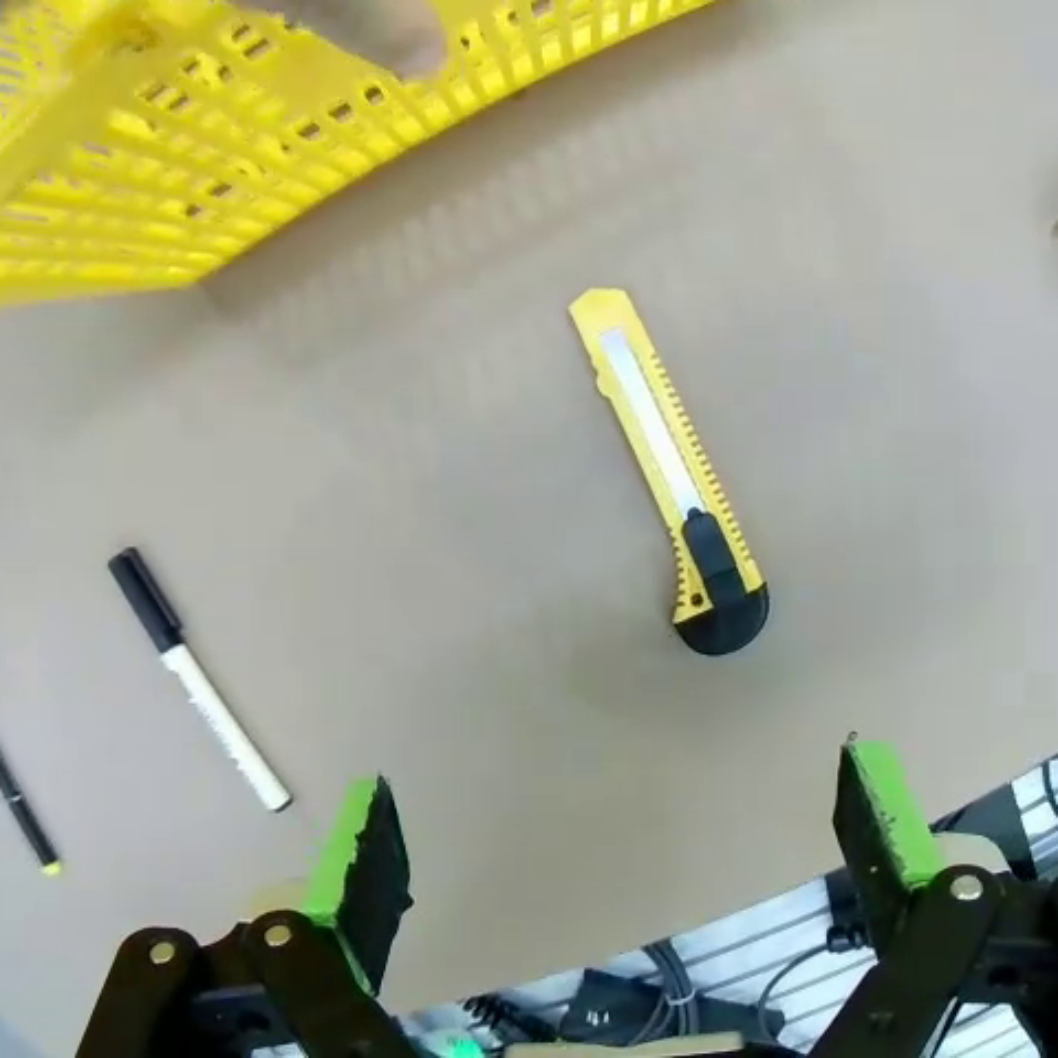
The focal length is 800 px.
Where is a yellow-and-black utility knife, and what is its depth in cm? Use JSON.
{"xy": [671, 472], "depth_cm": 29.7}
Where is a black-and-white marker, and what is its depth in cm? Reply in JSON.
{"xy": [195, 677], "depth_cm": 33.1}
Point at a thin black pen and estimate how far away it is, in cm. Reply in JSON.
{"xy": [1, 765], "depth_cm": 36.1}
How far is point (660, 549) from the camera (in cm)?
30.6
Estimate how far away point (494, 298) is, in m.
0.299
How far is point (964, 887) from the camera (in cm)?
9.1
